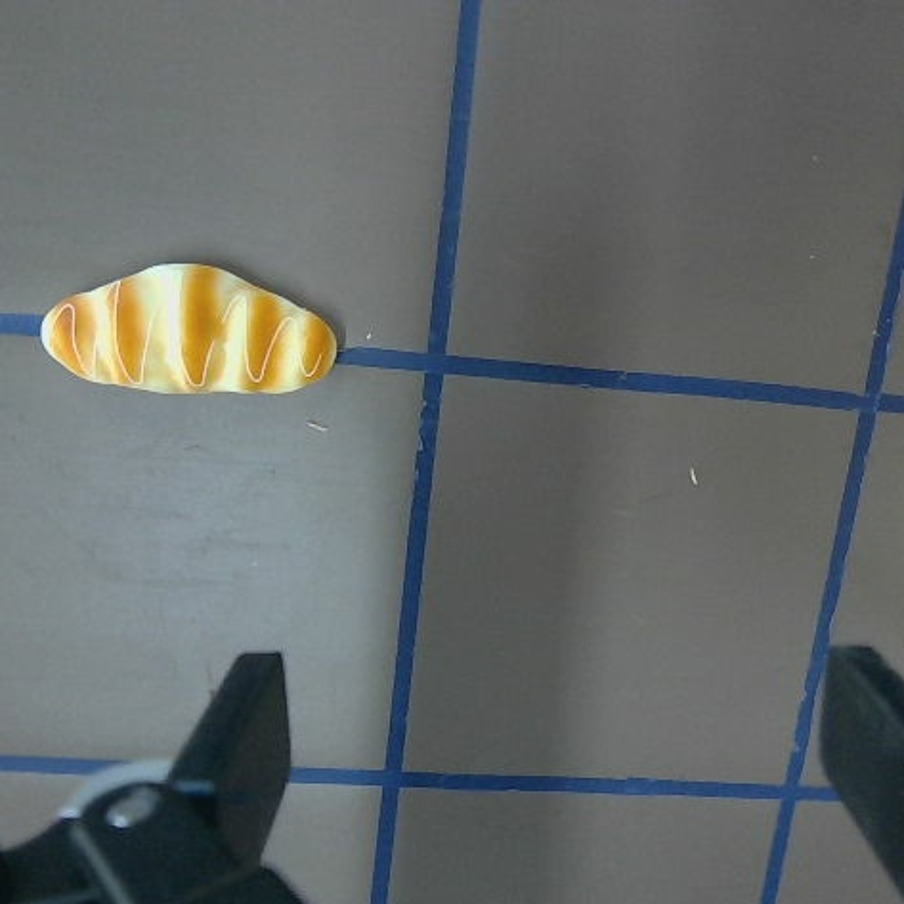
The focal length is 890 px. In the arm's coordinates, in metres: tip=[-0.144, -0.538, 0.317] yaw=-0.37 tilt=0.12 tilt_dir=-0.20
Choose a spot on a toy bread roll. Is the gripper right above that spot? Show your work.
Toy bread roll: at (190, 331)
Spot straight below the gripper: (456, 419)
Gap right in the picture ≈ -0.123 m
Gap up in the picture ≈ 0.050 m
Picture right, in the arm's axes = (cos(yaw), sin(yaw)) = (cos(-0.37), sin(-0.37)) = (0.932, -0.362)
Picture up, in the arm's axes = (-sin(yaw), cos(yaw)) = (0.362, 0.932)
Move = gap right * picture right + gap up * picture up = -0.123 * (0.932, -0.362) + 0.050 * (0.362, 0.932) = (-0.097, 0.091) m
Goal = tip + move = (-0.144, -0.538) + (-0.097, 0.091) = (-0.241, -0.447) m
Distance to move = sqrt((-0.097)^2 + 0.091^2) = 0.133 m
Lined up (within 0.02 m)? 0.133 >= 0.02, so no
